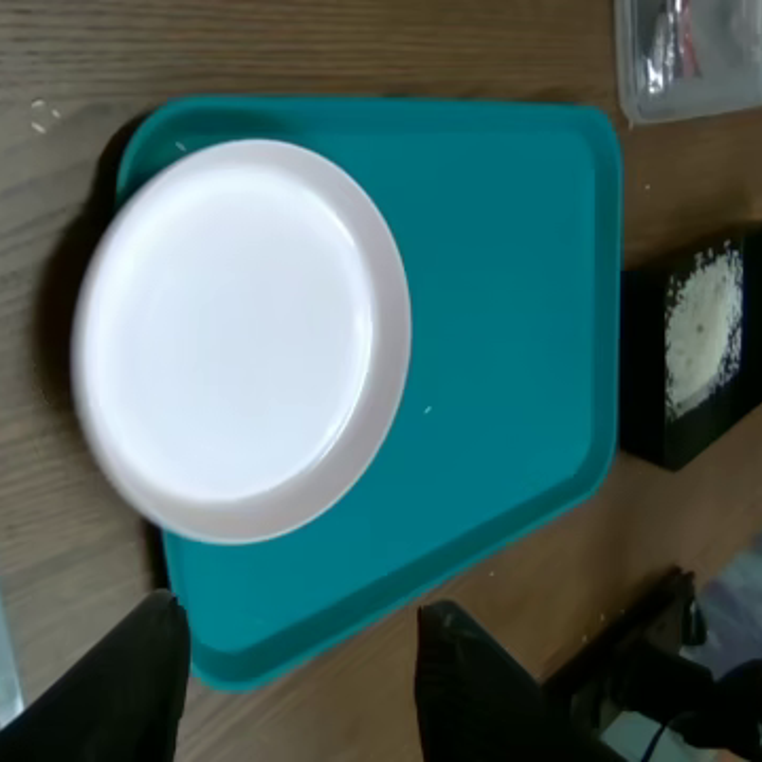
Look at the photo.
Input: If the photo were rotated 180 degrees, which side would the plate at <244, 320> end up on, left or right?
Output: right
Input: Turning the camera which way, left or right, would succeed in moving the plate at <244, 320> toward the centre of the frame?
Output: left
